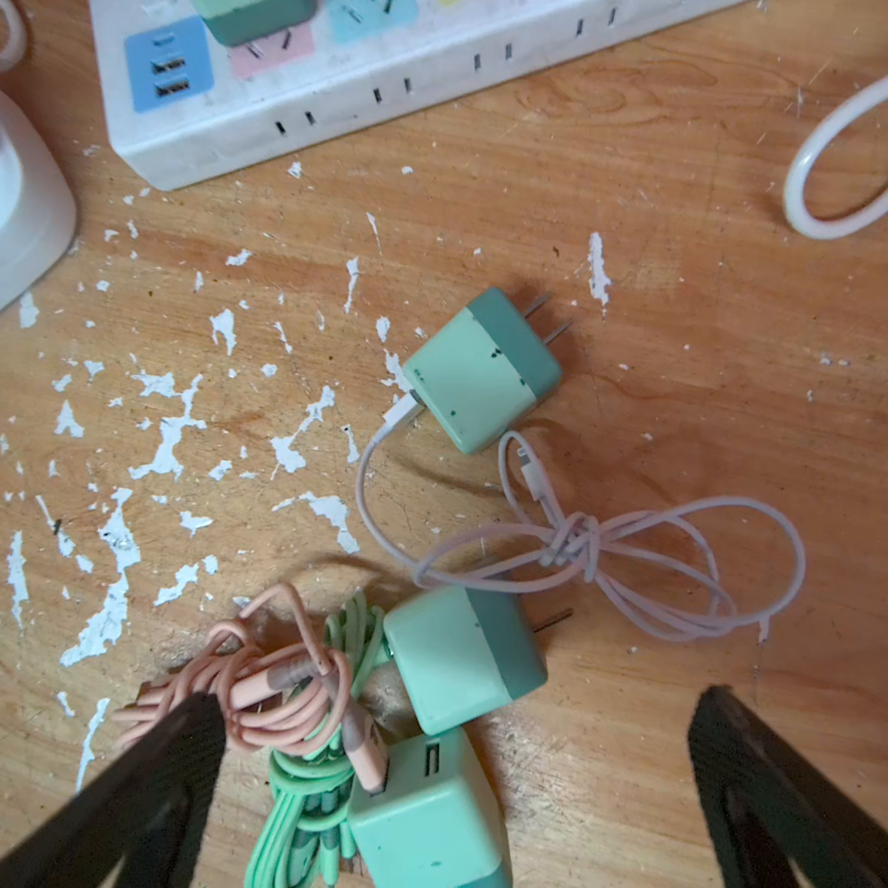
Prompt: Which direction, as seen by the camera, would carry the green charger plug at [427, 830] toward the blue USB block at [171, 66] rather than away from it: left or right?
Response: left

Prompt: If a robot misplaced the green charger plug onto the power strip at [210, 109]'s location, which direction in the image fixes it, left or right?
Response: right

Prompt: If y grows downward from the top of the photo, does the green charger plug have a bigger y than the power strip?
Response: yes

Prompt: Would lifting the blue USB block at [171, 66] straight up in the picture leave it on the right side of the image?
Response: no

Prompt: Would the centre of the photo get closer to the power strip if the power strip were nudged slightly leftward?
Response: no

